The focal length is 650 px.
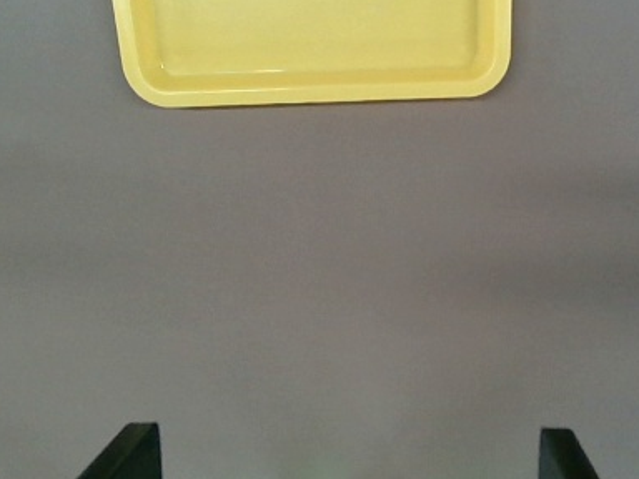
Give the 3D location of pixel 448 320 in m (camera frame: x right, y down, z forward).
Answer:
(0.132, 0.082, 0.653)

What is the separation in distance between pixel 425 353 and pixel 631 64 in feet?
1.14

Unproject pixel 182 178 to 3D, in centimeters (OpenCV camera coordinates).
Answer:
(-12.8, -5.8, 62.7)

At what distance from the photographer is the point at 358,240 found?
2.070ft

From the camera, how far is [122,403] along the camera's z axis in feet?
2.37

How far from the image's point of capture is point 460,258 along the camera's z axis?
628mm

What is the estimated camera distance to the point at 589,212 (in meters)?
0.60

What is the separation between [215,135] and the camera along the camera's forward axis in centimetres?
60.8

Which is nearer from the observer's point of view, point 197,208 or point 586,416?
point 197,208

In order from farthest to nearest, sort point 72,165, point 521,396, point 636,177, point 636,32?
point 521,396 > point 72,165 > point 636,177 > point 636,32

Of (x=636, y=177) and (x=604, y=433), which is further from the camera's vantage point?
(x=604, y=433)

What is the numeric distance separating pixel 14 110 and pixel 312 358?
14.54 inches

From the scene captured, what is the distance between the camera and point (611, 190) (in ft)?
1.93

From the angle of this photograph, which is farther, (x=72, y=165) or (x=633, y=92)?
(x=72, y=165)

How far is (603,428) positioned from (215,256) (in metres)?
0.45

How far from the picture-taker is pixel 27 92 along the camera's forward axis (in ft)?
2.01

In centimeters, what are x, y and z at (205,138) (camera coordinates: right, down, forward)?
(-10.4, -9.4, 61.0)

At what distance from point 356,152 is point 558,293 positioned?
24.9cm

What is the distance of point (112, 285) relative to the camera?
67.3 cm

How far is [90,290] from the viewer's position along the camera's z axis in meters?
0.68

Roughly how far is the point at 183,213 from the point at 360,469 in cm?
34.4

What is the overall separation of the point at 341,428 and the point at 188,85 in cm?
39.1

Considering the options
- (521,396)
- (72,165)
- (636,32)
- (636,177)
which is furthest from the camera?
(521,396)
